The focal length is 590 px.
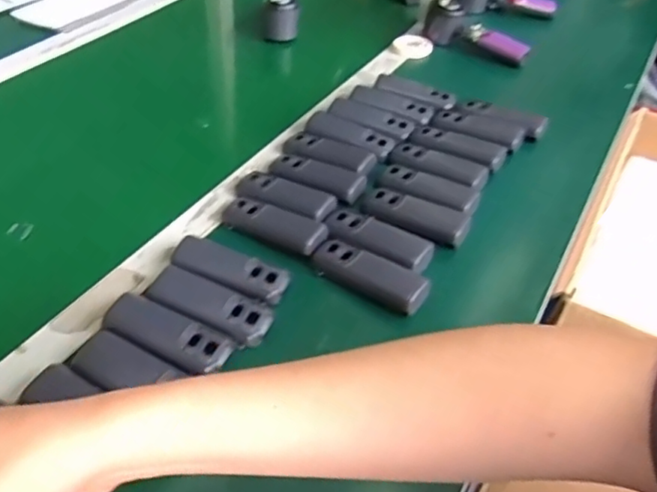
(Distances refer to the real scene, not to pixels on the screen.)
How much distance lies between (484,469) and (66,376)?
296 millimetres

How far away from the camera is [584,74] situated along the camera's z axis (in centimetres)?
123.5

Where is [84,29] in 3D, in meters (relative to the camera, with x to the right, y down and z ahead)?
(-0.394, -0.348, 0.905)

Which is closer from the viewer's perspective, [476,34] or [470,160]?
[470,160]

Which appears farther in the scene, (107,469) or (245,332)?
(245,332)

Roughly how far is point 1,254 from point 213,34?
619mm

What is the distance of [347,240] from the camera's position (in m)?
0.57

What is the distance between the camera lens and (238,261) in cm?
52.9

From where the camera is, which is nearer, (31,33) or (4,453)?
(4,453)

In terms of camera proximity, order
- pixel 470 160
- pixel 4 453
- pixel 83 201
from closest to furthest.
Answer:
1. pixel 4 453
2. pixel 470 160
3. pixel 83 201

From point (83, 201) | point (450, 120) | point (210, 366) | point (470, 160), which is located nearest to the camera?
point (210, 366)

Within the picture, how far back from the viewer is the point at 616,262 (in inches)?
35.15

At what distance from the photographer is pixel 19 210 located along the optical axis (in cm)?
78.3

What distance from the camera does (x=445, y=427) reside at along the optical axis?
277mm

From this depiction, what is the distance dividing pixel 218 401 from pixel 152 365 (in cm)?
19.4

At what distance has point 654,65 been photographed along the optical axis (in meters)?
1.27

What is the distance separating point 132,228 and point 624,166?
70.2 centimetres

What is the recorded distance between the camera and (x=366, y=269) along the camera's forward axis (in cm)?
53.4

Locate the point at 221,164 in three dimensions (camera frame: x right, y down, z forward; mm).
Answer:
(-239, -179, 1276)

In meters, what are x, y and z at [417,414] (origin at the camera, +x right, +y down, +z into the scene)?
(0.038, 0.076, 0.276)

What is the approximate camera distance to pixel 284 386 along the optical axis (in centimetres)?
28.0

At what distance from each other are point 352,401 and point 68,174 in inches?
26.82

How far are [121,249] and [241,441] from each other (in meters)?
0.65
